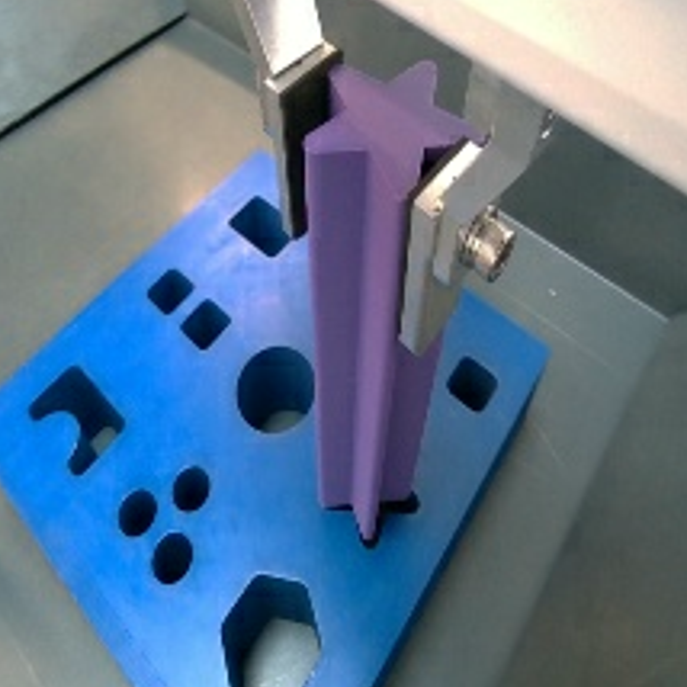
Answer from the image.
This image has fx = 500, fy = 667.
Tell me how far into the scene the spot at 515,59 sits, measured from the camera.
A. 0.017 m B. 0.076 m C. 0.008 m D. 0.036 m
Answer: B
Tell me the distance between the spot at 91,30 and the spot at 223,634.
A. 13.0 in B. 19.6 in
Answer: B
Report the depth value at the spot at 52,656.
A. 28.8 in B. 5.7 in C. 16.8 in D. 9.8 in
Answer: D
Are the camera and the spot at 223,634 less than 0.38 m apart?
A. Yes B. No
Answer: A
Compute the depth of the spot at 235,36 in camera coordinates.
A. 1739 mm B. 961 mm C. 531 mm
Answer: C
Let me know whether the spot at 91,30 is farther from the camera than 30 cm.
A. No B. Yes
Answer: B
